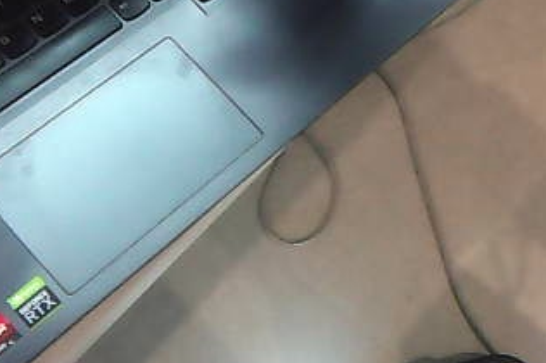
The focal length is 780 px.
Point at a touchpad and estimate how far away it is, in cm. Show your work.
Location: (83, 189)
Opposite edges: (20, 238), (212, 83)
Size in pixels = √((212 − 20)² + (238 − 83)²) = 247 px
Actual size ≈ 12.0 cm
Depth = focal length × actual size ÷ size in pixels = 780 × 12.0 ÷ 247 = 37.9 cm
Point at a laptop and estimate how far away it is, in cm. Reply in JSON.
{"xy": [61, 25], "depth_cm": 41.2}
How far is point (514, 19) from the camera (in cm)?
139.9
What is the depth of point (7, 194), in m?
0.38
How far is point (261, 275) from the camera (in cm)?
116.5
